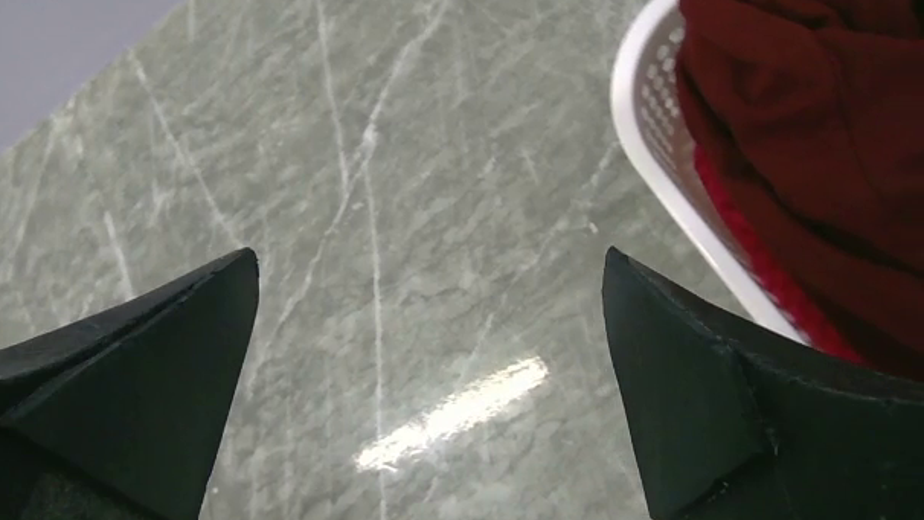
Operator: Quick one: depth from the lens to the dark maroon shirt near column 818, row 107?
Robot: 9.5 inches
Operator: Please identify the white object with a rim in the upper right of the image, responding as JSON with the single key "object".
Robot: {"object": "basket"}
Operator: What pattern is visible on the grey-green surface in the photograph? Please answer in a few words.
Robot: Marble-like pattern with white veins
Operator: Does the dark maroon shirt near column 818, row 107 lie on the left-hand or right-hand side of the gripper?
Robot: right
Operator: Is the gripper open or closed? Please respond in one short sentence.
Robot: The gripper is open.
